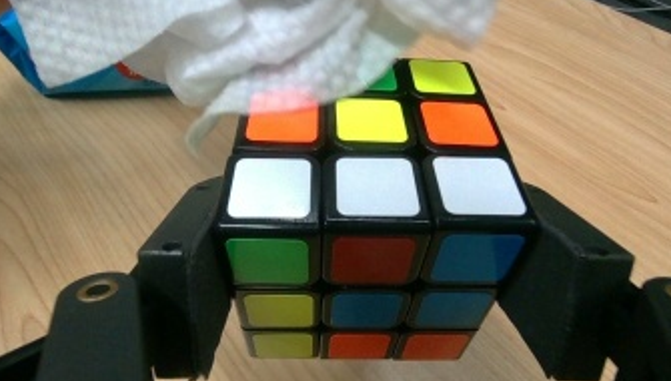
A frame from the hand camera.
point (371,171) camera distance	0.08 m
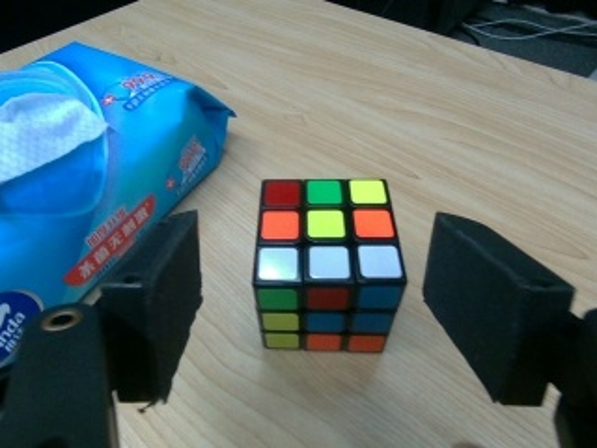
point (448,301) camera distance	0.09 m
